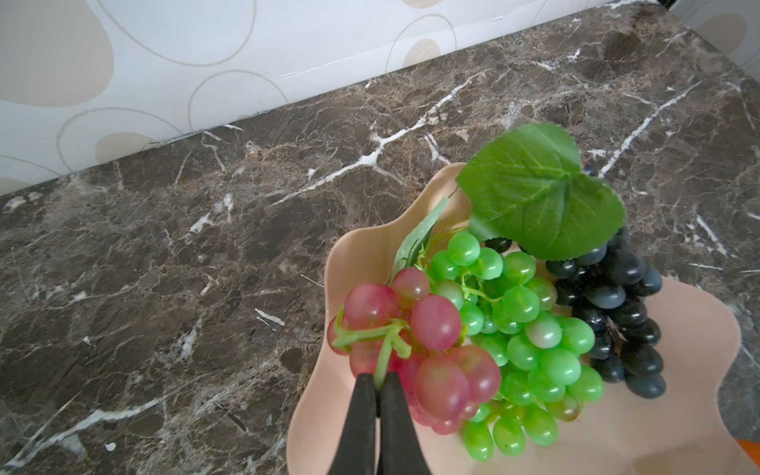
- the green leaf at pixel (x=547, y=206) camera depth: 13.2 cm.
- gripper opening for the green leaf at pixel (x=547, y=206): 7.4 cm.
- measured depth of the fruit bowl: 16.4 cm.
